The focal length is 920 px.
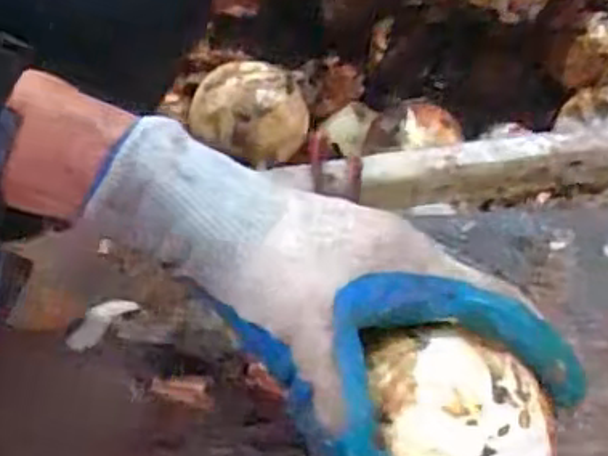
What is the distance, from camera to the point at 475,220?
1.477 feet

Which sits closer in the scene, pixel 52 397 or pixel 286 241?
pixel 286 241

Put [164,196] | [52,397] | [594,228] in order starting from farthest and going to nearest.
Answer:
[594,228], [52,397], [164,196]

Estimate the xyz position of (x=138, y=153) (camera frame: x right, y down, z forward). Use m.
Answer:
(-0.058, -0.026, 0.319)

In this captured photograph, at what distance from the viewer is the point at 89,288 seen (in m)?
0.411

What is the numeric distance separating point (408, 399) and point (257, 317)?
6.0cm

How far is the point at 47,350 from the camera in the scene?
0.401m

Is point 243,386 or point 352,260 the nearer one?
point 352,260

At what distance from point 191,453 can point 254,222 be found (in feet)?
0.412

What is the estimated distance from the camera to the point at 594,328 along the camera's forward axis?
1.420ft

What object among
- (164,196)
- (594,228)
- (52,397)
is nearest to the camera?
(164,196)

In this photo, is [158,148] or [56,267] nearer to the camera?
[158,148]

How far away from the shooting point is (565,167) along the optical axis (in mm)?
496

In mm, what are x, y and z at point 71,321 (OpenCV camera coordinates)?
(-104, 42, 406)

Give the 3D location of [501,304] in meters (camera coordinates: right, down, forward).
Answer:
(0.073, 0.028, 0.340)

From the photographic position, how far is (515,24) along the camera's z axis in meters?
0.714

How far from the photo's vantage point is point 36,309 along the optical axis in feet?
1.317

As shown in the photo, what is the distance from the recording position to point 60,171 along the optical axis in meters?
0.325

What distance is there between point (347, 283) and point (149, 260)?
0.411 feet

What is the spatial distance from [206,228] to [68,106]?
0.215 ft

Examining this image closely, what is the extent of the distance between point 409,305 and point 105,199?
116mm

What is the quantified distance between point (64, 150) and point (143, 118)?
30 mm

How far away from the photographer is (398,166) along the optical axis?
18.69 inches
